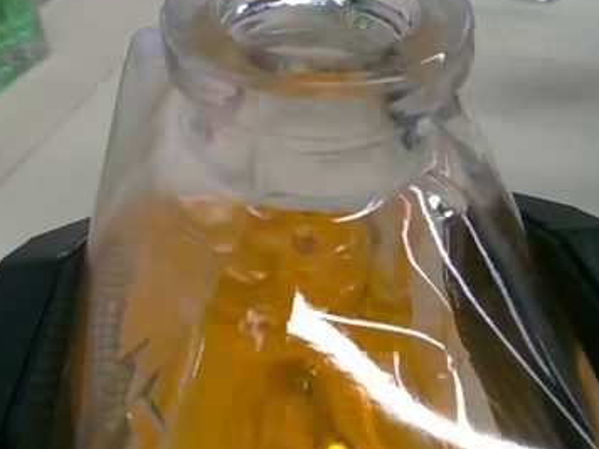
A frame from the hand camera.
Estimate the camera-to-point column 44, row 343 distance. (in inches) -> 2.6 inches
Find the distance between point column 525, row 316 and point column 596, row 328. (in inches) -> 0.3 inches
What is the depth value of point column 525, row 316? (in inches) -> 2.9 inches
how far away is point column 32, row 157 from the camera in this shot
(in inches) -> 14.3 inches
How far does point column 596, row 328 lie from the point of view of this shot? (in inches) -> 2.8 inches
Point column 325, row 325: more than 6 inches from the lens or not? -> no
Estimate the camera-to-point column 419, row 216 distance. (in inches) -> 3.1 inches
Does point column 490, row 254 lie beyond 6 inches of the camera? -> no
